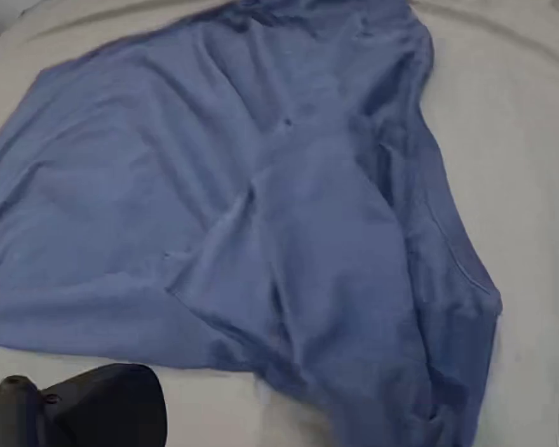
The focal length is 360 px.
Depth estimate for the surface at (513,231), please. Reply in plain English.
Somewhere near 7.6 inches.
Give me the depth of the surface at (307,126). Reply in plain English.
About 10.2 inches from the camera.
The surface at (399,70) — depth? Reply in plain English.
Depth: 11.3 inches.
How far are the surface at (399,70) and the surface at (423,411) from each other? Reply in plain English.
I'd say 10.6 inches.
Does the surface at (110,303) appear closer to the camera than the surface at (423,411) in this picture? Answer yes or no.
No
